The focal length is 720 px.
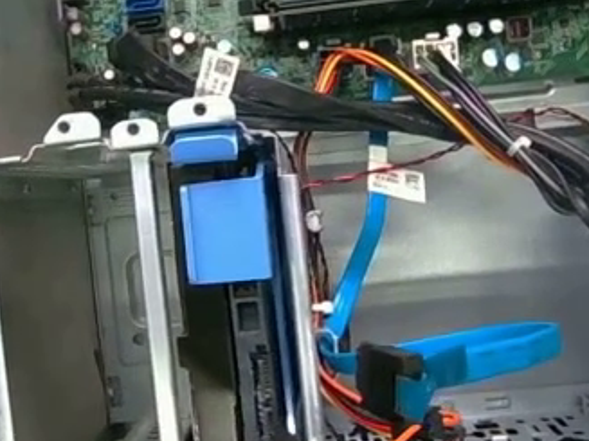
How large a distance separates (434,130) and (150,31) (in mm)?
137

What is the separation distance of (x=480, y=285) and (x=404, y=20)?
5.00 inches

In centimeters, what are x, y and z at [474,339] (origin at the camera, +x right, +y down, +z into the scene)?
(5.4, 3.6, 21.9)

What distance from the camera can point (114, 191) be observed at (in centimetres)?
33.8

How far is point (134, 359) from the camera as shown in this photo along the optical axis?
0.342 m

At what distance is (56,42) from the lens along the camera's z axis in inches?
11.86

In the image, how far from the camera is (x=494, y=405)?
341 mm

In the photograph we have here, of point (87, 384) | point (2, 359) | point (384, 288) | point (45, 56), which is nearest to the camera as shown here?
point (2, 359)

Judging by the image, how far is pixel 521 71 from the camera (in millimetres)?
319

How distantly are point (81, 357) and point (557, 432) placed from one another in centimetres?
20.6

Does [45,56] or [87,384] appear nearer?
[45,56]

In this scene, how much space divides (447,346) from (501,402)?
0.148 m

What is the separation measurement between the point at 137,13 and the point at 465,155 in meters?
0.164

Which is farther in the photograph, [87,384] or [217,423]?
[87,384]

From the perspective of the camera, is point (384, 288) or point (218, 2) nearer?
point (218, 2)

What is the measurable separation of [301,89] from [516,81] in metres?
0.117

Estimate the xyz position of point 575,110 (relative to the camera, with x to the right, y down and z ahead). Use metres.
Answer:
(0.125, -0.049, 0.327)

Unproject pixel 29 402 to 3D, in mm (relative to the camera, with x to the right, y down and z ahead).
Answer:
(-89, 61, 235)

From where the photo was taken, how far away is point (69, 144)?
0.185m

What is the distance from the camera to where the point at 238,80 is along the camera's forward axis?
253mm

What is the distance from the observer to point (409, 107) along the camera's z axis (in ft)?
0.900

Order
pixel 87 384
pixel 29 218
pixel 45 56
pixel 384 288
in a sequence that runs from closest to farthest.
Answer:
pixel 29 218
pixel 45 56
pixel 87 384
pixel 384 288

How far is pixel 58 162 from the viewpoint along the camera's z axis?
0.206 m
